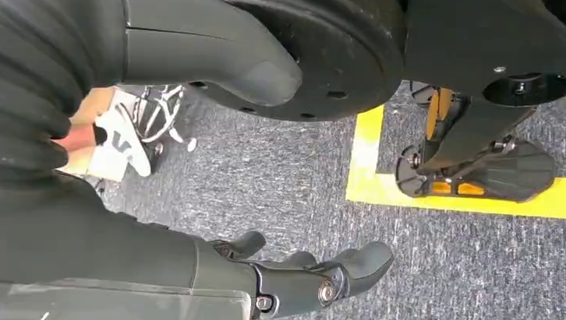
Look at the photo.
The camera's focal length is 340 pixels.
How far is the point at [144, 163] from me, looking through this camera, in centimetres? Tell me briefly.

Looking through the camera, the point at [144, 163] is about 124.6 cm away.

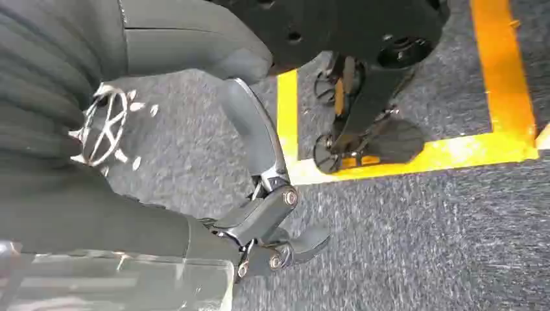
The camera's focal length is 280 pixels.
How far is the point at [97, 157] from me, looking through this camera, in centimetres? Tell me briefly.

Looking through the camera, the point at [97, 157] is about 115.2 cm away.

